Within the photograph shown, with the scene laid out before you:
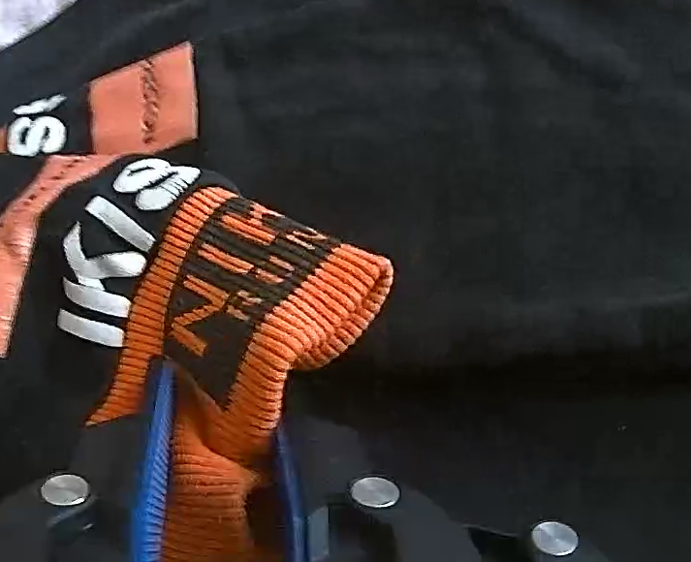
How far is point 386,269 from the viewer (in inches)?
4.24

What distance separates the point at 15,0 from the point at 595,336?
34.4 cm

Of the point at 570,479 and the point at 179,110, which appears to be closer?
the point at 570,479

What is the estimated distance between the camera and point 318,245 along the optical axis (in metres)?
0.11

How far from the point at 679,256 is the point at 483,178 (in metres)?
0.05

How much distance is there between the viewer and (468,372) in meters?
0.12

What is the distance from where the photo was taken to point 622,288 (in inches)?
4.71

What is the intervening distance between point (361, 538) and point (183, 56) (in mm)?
174

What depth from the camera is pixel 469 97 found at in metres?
0.15

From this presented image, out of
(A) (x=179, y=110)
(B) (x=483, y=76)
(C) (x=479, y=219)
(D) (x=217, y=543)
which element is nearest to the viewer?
(D) (x=217, y=543)

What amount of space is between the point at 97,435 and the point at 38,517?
23 millimetres

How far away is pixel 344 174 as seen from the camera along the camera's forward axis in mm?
153

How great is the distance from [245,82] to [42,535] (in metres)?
0.15

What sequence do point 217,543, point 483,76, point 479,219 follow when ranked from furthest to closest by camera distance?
point 483,76 > point 479,219 > point 217,543

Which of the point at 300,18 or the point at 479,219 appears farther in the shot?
the point at 300,18

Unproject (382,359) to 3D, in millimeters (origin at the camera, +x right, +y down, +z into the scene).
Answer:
(8, 16, 124)

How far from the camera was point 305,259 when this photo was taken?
107 mm

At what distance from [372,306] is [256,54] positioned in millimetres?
117

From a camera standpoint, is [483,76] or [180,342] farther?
[483,76]

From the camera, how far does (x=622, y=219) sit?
12.7cm

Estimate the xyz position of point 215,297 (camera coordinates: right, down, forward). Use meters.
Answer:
(-0.023, 0.003, 0.106)

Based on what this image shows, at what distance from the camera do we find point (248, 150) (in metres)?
0.17

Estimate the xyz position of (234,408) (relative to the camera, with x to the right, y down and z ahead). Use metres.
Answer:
(-0.018, 0.022, 0.098)
